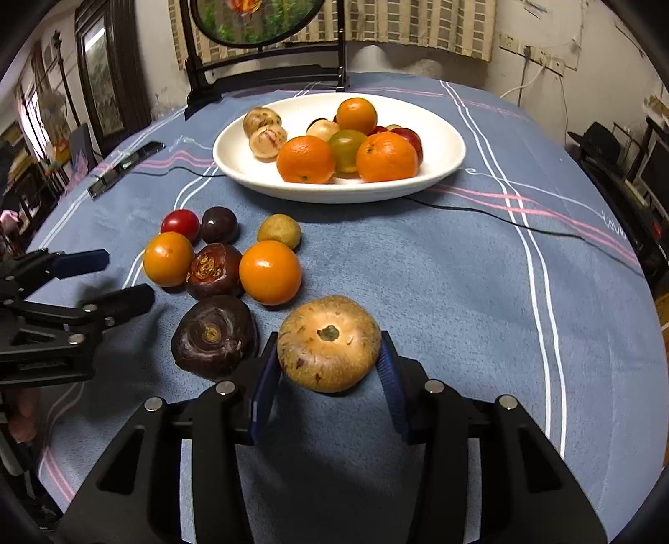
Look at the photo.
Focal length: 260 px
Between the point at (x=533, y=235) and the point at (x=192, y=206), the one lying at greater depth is the point at (x=192, y=206).
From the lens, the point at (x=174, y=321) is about 14.1cm away.
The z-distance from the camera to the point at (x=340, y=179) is 20.9cm.
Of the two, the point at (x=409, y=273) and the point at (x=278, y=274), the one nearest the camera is the point at (x=278, y=274).
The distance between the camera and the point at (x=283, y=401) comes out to 11.2cm.
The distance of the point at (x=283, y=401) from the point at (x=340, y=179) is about 17.5cm.
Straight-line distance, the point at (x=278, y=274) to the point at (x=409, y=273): 7.7cm.
